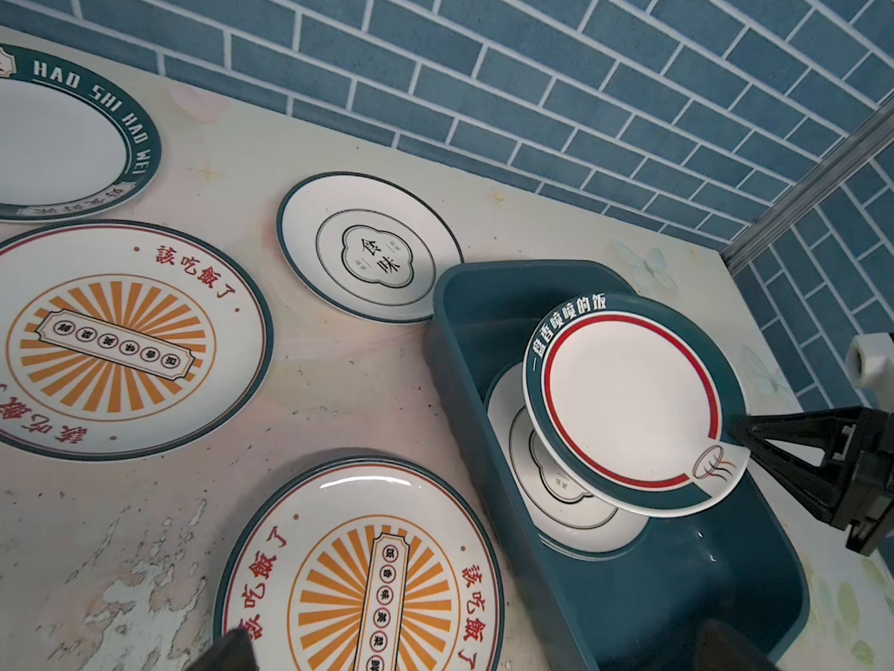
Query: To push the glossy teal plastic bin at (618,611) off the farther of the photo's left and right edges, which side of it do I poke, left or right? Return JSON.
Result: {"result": "right"}
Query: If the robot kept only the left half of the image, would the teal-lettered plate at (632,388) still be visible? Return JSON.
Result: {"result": "no"}
